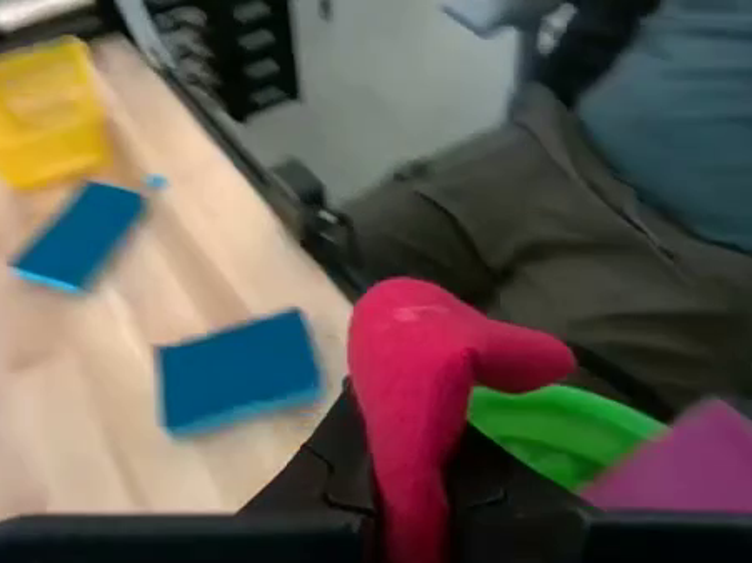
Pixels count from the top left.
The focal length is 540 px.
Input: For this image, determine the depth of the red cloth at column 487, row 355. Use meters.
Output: About 0.079 meters.
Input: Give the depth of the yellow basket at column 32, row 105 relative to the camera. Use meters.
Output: About 0.559 meters.
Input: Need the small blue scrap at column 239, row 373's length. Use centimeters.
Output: It measures roughly 10.3 centimeters.
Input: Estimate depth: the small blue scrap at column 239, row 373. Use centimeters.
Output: The small blue scrap at column 239, row 373 sits about 35.0 centimeters away.
